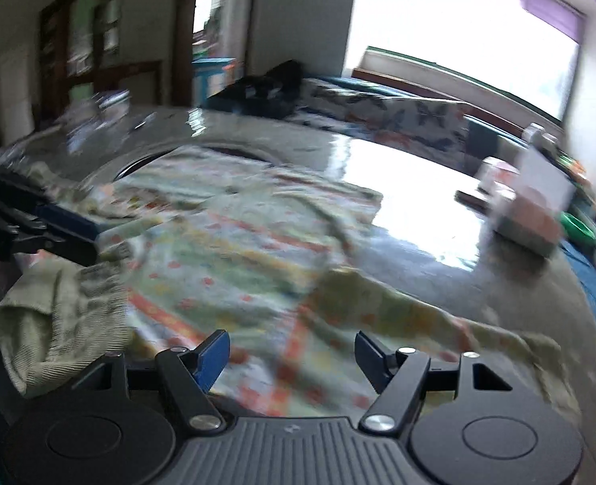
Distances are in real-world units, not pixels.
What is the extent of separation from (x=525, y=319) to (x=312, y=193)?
288 mm

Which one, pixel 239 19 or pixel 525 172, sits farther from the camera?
pixel 239 19

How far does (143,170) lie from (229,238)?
0.224 metres

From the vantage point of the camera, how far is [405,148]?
1.770m

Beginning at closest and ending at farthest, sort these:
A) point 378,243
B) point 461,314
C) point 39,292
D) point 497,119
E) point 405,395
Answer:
point 405,395 → point 39,292 → point 461,314 → point 378,243 → point 497,119

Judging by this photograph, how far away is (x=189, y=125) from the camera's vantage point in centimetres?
58.5

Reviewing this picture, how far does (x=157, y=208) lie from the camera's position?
12.00 inches

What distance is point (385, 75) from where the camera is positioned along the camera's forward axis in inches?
89.58

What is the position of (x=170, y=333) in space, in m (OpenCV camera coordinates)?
(-0.083, 0.058, 0.174)

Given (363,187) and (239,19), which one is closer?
(363,187)

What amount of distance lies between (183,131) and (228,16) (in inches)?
172.07

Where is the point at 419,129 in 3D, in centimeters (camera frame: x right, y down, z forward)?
(78.3, -74.1, 171.7)

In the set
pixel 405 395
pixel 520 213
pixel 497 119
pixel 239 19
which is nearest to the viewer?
pixel 405 395

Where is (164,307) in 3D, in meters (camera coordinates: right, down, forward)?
(-0.094, 0.045, 0.191)

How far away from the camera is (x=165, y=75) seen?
2360 mm

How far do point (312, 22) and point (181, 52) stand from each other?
129.4cm

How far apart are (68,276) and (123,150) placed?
0.347 meters

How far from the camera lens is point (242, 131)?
0.569 meters

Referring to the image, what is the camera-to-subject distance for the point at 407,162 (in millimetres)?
550

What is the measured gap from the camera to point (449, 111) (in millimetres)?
1618

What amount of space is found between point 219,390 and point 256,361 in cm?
3.1

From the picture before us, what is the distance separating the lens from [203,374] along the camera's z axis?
0.093 metres

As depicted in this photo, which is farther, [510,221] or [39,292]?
[510,221]
